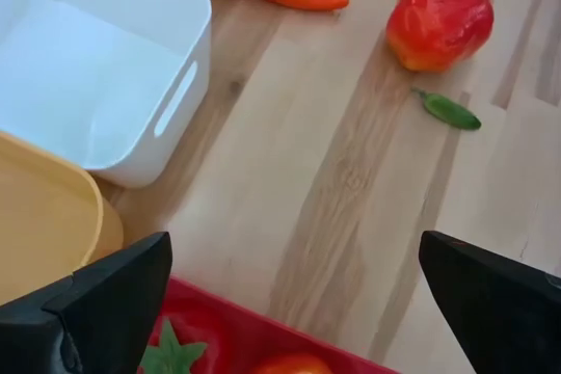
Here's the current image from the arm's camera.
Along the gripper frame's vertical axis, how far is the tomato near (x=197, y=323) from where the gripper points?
down by 3.1 in
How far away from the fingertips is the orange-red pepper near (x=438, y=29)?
9.3 in
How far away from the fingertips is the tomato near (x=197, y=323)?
4.3 in
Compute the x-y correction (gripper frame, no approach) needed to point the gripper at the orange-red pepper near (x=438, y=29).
right by 4.8 in, then up by 3.3 in
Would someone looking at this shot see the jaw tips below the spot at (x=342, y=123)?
yes
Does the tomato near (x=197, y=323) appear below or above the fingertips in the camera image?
below
